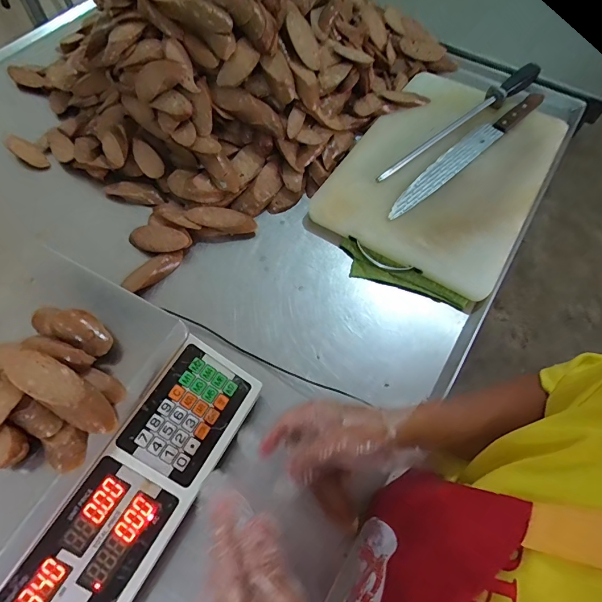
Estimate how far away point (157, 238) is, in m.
0.571
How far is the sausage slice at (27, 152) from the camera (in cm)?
65.8
